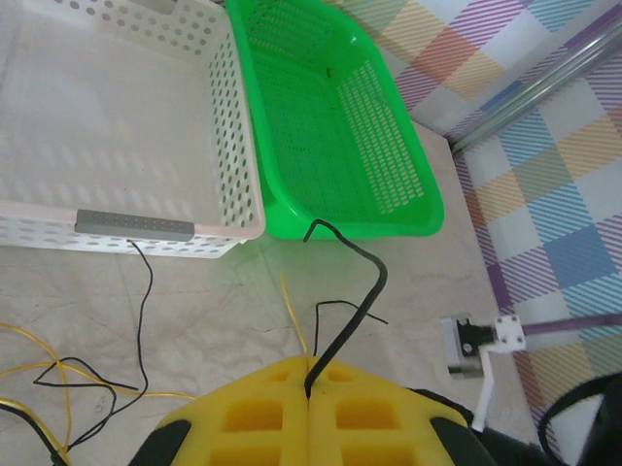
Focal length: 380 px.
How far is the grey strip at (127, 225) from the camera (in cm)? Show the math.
Real size ≈ 7.7 cm
Endpoints: (76, 220), (193, 232)
Size in pixels = √((193 - 76)² + (232 - 220)²) = 118 px
Depth = focal length × real size / size in pixels = 380 × 7.7 / 118 = 24.8 cm
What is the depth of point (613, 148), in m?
0.632
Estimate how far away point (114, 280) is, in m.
0.323
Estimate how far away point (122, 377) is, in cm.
29.6
